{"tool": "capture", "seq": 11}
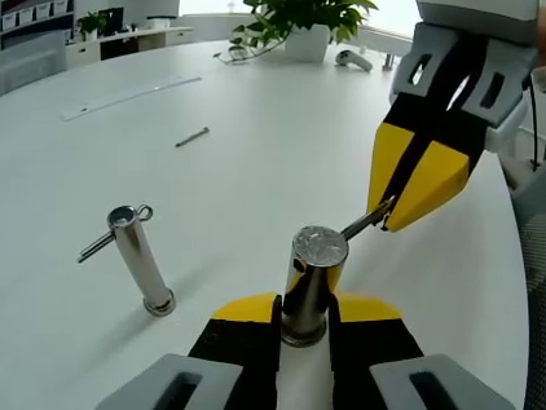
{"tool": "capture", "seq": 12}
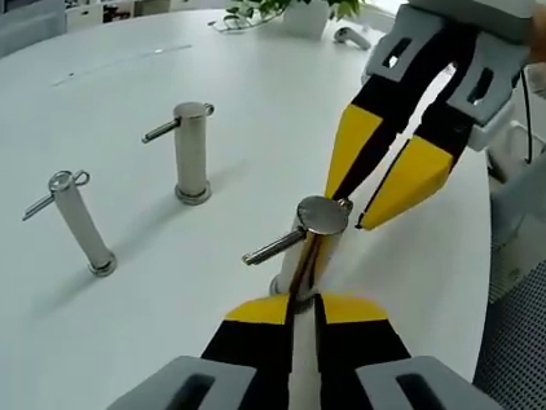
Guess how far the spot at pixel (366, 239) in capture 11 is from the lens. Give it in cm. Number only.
18.6
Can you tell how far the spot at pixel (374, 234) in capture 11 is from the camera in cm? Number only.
19.1
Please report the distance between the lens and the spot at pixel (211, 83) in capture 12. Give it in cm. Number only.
33.7
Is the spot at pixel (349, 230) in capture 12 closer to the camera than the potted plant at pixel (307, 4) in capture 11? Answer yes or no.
Yes
